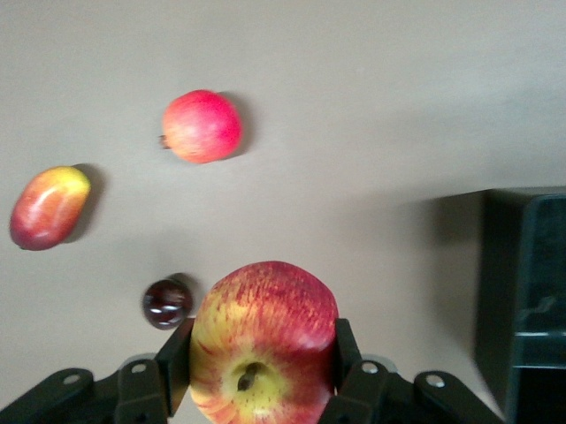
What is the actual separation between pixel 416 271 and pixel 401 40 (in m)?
0.256

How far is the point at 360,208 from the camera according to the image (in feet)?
1.296

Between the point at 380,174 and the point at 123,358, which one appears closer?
the point at 380,174

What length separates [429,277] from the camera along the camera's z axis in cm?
40.4

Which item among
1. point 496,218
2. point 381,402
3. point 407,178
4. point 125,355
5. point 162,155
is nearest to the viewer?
point 381,402

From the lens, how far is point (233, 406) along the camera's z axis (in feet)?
0.432

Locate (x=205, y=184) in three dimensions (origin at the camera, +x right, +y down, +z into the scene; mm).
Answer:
(-96, -38, 409)

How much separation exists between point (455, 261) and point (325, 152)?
197mm

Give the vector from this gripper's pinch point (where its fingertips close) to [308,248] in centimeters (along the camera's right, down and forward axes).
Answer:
(3.7, -2.3, 24.8)

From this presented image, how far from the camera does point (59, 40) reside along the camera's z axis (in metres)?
0.391

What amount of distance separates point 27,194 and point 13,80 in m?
0.145

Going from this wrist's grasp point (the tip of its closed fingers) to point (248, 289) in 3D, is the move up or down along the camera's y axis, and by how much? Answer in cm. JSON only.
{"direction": "up", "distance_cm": 3.2}

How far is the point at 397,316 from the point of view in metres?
0.418

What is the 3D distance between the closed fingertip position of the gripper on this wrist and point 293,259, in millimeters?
253

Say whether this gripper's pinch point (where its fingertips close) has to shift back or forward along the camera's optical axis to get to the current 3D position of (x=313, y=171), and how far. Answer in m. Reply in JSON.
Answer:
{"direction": "forward", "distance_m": 0.228}

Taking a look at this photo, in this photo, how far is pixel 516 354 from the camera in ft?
1.033

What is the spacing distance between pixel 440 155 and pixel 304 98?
0.161 m

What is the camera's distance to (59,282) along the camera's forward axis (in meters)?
0.462

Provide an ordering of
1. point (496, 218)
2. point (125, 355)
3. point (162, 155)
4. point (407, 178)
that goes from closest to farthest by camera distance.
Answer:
point (496, 218) → point (407, 178) → point (162, 155) → point (125, 355)

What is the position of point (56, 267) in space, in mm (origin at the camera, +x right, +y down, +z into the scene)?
(-309, 69, 457)

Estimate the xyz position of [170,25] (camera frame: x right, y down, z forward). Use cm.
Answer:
(-12.7, -21.0, 37.4)

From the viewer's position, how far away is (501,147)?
0.365 meters

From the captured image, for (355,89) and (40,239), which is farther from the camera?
(40,239)

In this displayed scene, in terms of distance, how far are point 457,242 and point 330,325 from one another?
1.016 feet

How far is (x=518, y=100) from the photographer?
1.158ft

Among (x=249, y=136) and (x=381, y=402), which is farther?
(x=249, y=136)

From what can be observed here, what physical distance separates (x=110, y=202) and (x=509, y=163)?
46.8cm
